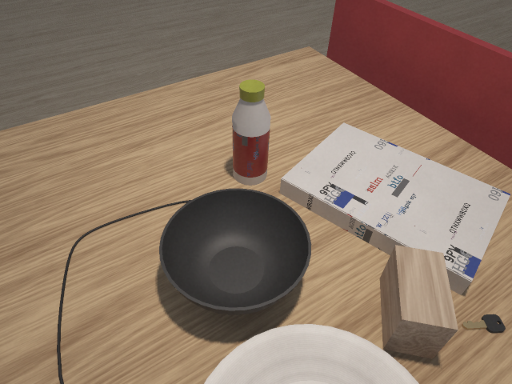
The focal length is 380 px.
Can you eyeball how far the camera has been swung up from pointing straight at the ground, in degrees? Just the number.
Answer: 45
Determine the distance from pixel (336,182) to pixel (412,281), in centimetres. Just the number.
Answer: 18
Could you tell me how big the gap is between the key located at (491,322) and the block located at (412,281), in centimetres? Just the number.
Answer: 3
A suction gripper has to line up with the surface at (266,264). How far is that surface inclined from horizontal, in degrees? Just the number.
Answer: 8
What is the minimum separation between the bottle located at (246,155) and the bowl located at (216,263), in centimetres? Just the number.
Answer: 6
